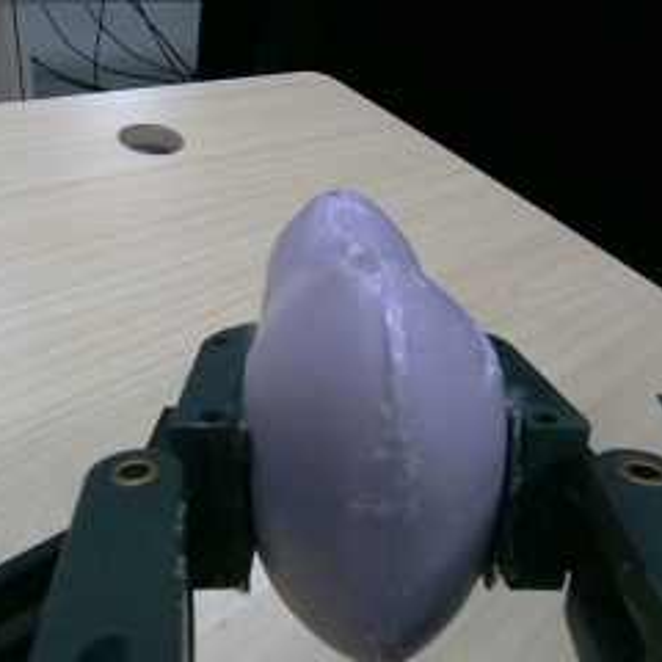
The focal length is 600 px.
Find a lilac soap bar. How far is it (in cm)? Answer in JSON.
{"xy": [373, 398], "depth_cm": 6.3}
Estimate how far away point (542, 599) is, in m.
0.250
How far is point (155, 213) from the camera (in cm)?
40.0
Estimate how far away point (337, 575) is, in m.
0.067
